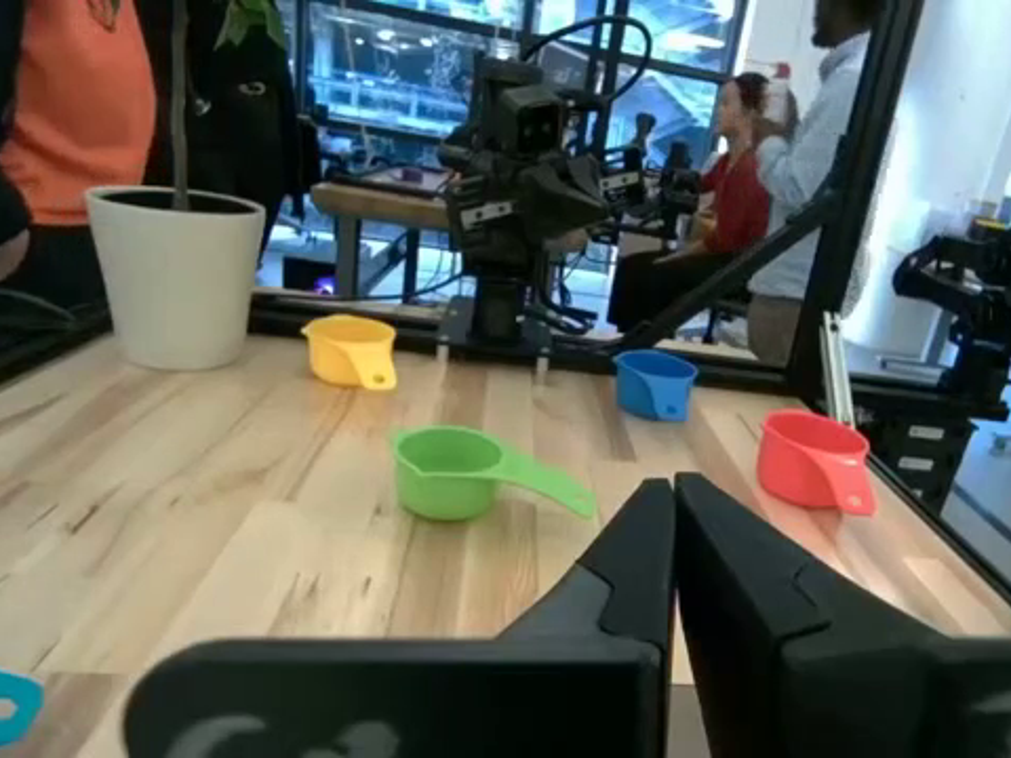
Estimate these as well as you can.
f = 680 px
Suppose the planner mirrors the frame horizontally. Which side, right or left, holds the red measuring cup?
Left
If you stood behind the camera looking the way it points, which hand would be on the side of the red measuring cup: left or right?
Right
